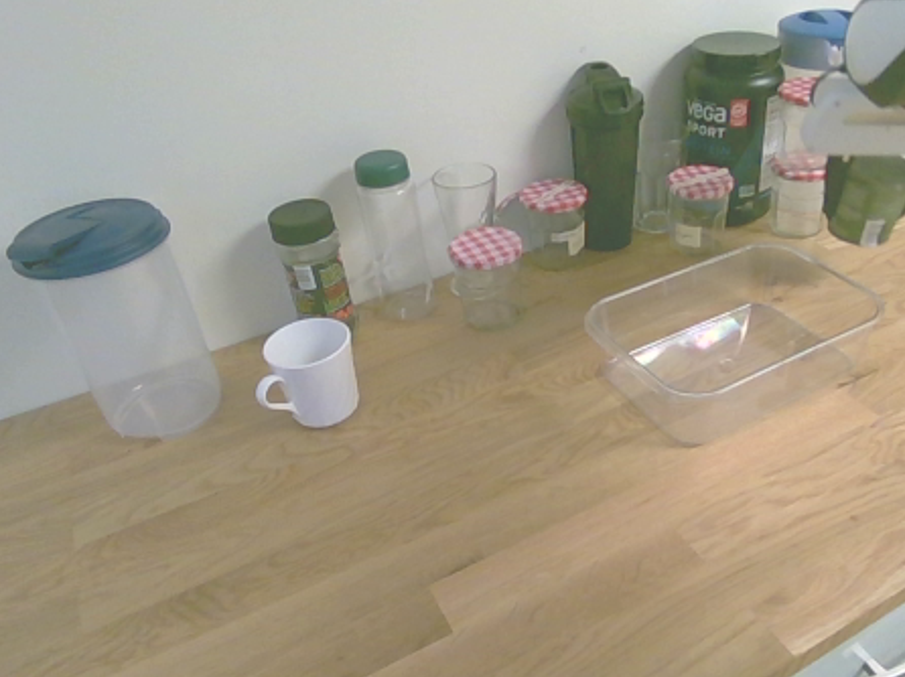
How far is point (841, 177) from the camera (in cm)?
84.3
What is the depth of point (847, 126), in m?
0.784
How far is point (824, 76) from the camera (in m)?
0.756
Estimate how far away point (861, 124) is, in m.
0.782
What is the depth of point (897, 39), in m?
0.581
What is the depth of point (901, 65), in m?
0.586
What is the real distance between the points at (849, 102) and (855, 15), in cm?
15.0
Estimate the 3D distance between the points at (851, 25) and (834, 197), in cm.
26.6
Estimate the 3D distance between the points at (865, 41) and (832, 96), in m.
0.153
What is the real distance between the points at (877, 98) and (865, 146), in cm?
18.6
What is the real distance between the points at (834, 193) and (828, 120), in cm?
10.5
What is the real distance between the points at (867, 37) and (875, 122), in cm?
19.3
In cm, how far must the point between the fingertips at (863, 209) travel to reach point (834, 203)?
4.6
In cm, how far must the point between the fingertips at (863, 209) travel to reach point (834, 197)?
5.2
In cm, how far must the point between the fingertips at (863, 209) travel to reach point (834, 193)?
5.7
